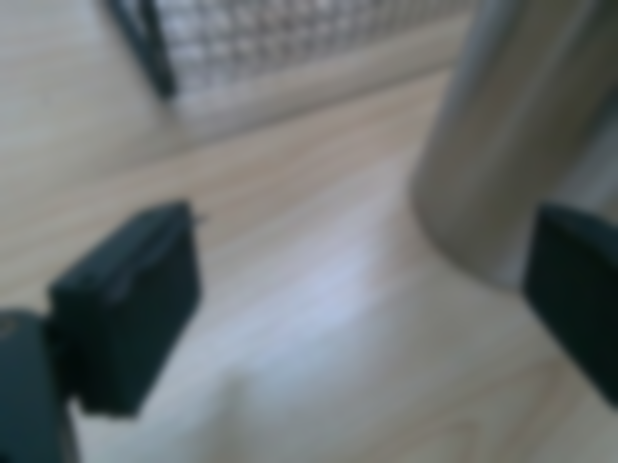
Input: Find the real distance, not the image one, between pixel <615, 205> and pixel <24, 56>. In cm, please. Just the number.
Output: 26.7
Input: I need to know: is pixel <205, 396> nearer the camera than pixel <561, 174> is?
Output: no
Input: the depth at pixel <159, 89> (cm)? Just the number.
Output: 19.5
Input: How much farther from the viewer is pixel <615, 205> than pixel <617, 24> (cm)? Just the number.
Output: 2.9
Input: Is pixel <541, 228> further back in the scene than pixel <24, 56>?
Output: no
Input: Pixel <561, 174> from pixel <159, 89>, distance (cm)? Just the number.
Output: 16.9
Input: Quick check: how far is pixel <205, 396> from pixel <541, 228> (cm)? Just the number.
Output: 10.8
